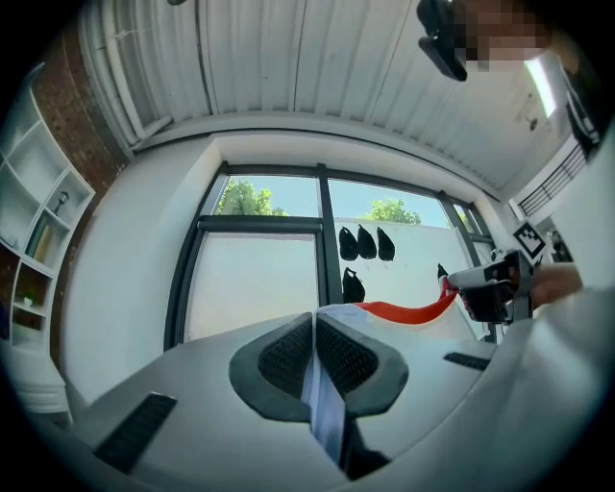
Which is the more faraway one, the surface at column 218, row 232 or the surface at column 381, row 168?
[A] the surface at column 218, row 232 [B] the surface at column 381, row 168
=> B
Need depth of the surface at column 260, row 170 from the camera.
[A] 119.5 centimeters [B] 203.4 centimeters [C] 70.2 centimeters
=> A
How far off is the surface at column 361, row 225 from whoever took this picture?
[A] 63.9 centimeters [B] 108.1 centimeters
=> B
